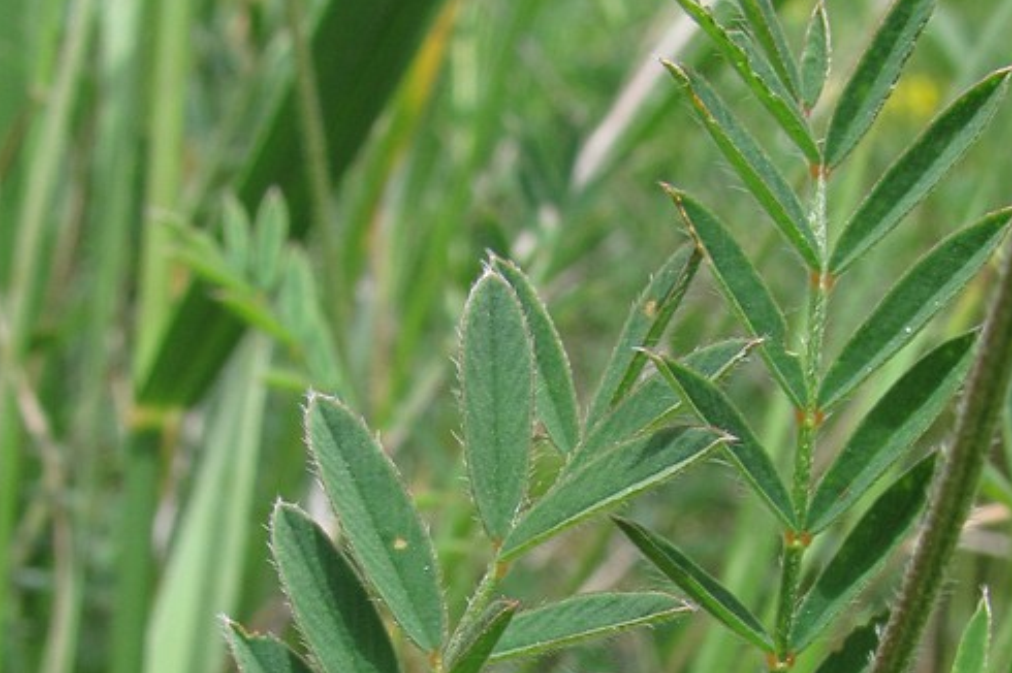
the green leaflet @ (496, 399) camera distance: 17.3 centimeters.
